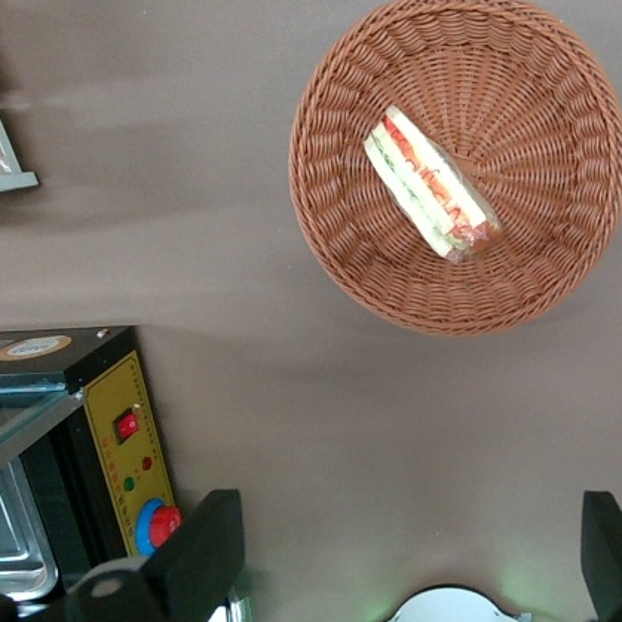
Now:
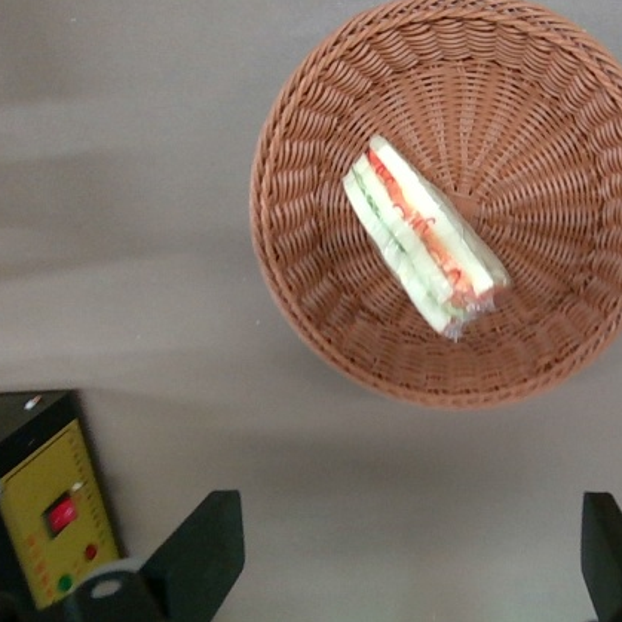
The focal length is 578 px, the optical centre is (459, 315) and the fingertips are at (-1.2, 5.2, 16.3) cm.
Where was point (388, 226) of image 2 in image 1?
[401, 177]
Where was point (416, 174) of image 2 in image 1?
[424, 136]
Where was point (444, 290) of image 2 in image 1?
[447, 223]
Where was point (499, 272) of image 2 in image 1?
[492, 216]
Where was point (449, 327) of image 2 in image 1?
[451, 253]
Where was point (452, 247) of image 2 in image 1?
[453, 190]
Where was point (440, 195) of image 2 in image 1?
[443, 153]
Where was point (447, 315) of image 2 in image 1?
[449, 244]
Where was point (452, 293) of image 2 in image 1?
[453, 226]
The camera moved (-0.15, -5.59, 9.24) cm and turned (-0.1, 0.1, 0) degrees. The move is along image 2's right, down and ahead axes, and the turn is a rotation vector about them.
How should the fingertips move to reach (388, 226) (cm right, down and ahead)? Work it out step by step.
In image 1: (401, 177)
Lens distortion: small
Without the rotation = (401, 177) rotated by (0.1, -0.1, 0) degrees = (400, 176)
Parallax in y = 176 − 226 = -50 px
Pixels from centre = 176 − 315 = -139 px
Depth = (focal length × move down − pixels from centre × move ahead) ÷ parallax = (578 × (-5.59) − (-139) × 9.24) ÷ (-50) = (-3231.02 − (-1284.36)) ÷ (-50) = -1946.66 ÷ (-50) = 38.9 cm
Right of the camera = (x − centre x) × depth ÷ focal length = (388 − 459) × 38.9 ÷ 578 = -4.8 cm
Down from the camera = (y − centre y) × depth ÷ focal length = (226 − 315) × 38.9 ÷ 578 = -6.0 cm
From the fingertips = (right, down, depth) − fingertips = (-4.8, -6.0, 38.9) − (-1.2, 5.2, 16.3) = (-3.6, -11.2, 22.6) cm
Between the fingers? no
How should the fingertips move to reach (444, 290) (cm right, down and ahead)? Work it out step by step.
In image 1: (447, 223)
Lens distortion: small
Without the rotation = (447, 223) rotated by (0.1, -0.1, 0) degrees = (446, 222)
Parallax in y = 222 − 290 = -68 px
Pixels from centre = 222 − 315 = -93 px
Depth = (focal length × move down − pixels from centre × move ahead) ÷ parallax = (578 × (-5.59) − (-93) × 9.24) ÷ (-68) = (-3231.02 − (-859.32)) ÷ (-68) = -2371.7 ÷ (-68) = 34.9 cm
Right of the camera = (x − centre x) × depth ÷ focal length = (444 − 459) × 34.9 ÷ 578 = -0.9 cm
Down from the camera = (y − centre y) × depth ÷ focal length = (290 − 315) × 34.9 ÷ 578 = -1.5 cm
From the fingertips = (right, down, depth) − fingertips = (-0.9, -1.5, 34.9) − (-1.2, 5.2, 16.3) = (0.3, -6.7, 18.6) cm
Between the fingers? no
